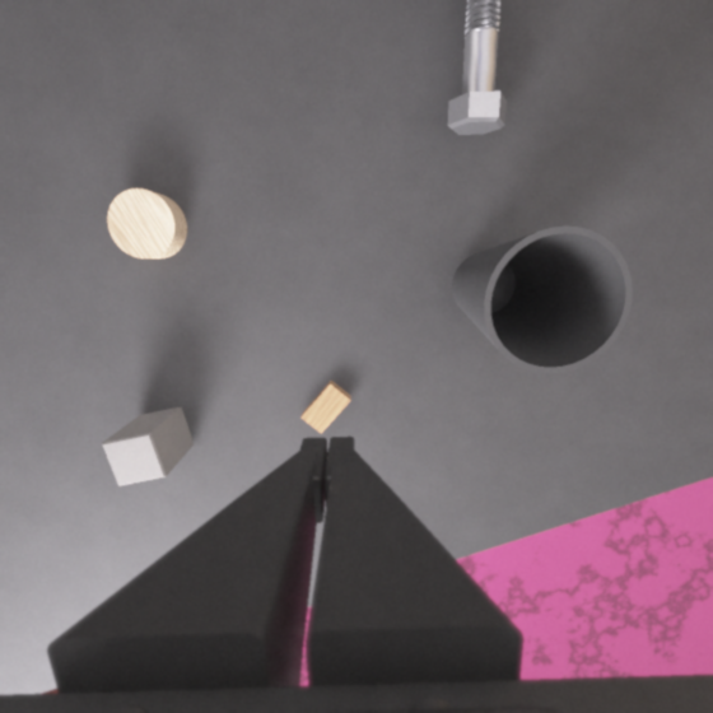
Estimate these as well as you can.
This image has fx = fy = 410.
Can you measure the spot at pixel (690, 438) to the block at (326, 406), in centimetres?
about 29.0 centimetres
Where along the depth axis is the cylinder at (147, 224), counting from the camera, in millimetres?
about 271 millimetres
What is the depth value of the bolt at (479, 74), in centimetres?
about 24.5 centimetres
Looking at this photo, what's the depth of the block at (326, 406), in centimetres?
about 31.2 centimetres
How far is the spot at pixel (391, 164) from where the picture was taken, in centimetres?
about 28.0 centimetres
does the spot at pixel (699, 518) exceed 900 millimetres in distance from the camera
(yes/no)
yes
